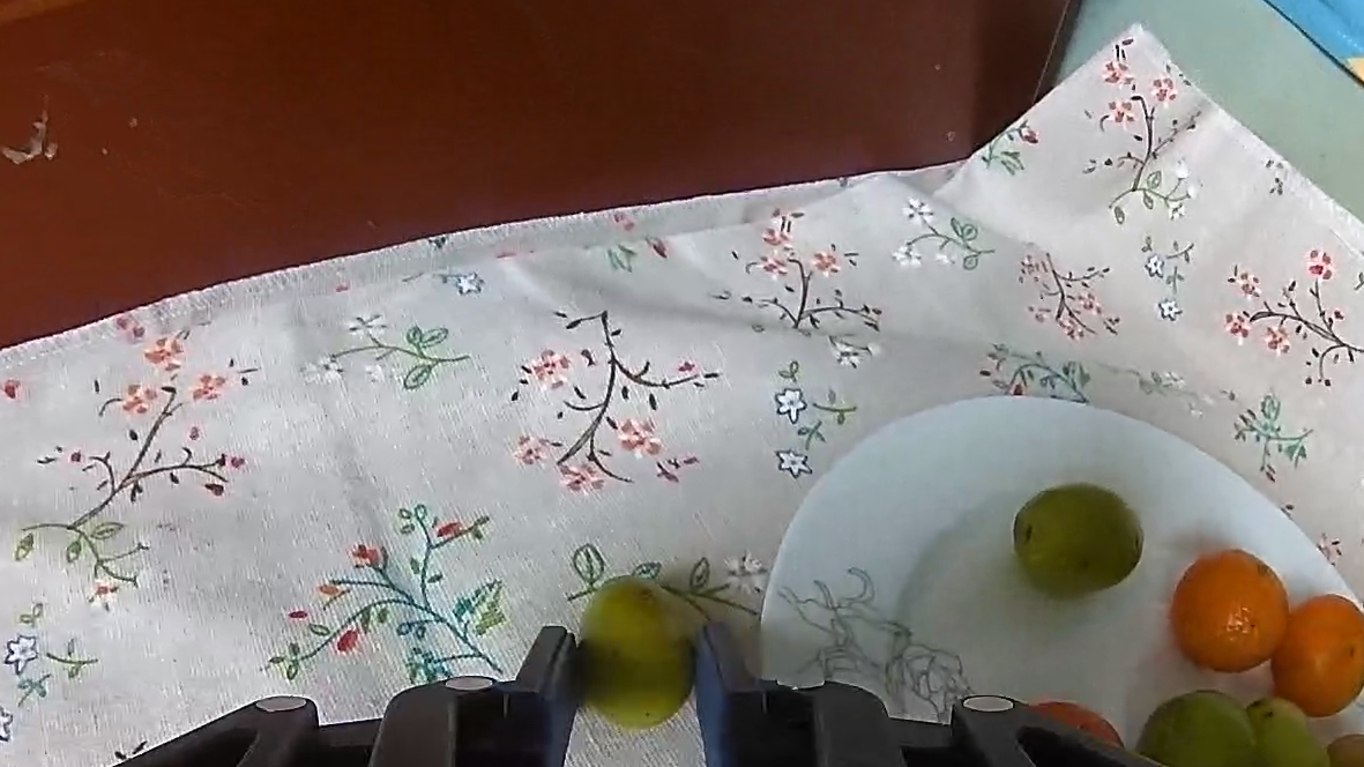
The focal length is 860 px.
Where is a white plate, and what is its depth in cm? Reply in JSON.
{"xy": [885, 518], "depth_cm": 20.3}
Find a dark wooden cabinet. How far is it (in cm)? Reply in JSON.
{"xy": [434, 23], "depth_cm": 19.9}
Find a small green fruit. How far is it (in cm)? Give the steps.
Position in the image: (634, 655)
Edge pixels: (620, 728), (652, 581)
Size in the image = sqrt((652 - 620)**2 + (728 - 581)**2) = 150 px
Actual size ~ 2.9 cm
Depth = focal length * actual size / size in the image = 860 * 2.9 / 150 = 16.6 cm
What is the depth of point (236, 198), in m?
0.21
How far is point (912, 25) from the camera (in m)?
0.27
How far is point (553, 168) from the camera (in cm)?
25.3
